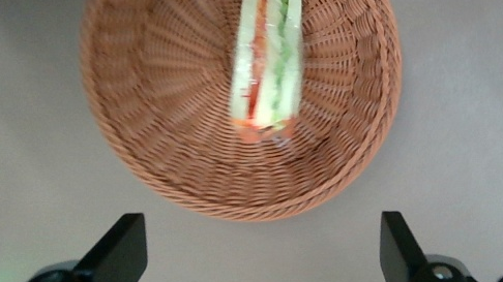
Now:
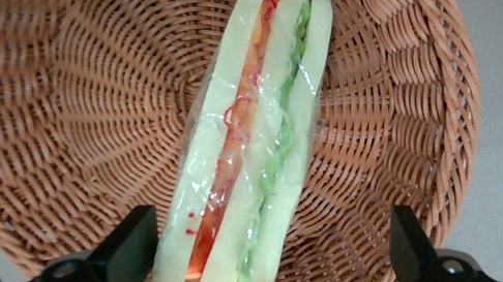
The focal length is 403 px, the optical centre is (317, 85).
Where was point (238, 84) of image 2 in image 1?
[254, 29]
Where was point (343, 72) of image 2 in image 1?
[318, 22]
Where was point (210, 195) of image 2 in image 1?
[251, 80]
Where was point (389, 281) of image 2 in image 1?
[371, 137]
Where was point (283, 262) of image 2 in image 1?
[310, 157]
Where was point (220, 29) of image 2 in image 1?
[239, 14]
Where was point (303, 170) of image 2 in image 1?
[298, 65]
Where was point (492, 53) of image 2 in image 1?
out of view
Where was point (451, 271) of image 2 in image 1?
on the gripper
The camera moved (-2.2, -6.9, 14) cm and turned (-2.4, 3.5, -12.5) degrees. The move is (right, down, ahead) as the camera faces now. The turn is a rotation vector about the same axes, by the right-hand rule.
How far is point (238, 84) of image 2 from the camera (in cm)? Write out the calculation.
Match in image 1: (254, 29)
Lens distortion: small
Without the rotation = (254, 29) rotated by (2.4, -3.5, 12.5) degrees = (244, -4)
Shift in y = -4 − 84 = -88 px
Pixels from centre = -4 − 85 = -89 px
Depth = (focal length × move down − pixels from centre × move ahead) ÷ shift = (403 × (-6.9) − (-89) × 14) ÷ (-88) = (-2780.7 − (-1246)) ÷ (-88) = -1534.7 ÷ (-88) = 17.4 cm
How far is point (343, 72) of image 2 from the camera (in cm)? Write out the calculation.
Match in image 1: (318, 22)
Lens distortion: small
Without the rotation = (318, 22) rotated by (2.4, -3.5, 12.5) degrees = (309, 4)
Shift in y = 4 − 72 = -68 px
Pixels from centre = 4 − 85 = -81 px
Depth = (focal length × move down − pixels from centre × move ahead) ÷ shift = (403 × (-6.9) − (-81) × 14) ÷ (-68) = (-2780.7 − (-1134)) ÷ (-68) = -1646.7 ÷ (-68) = 24.2 cm
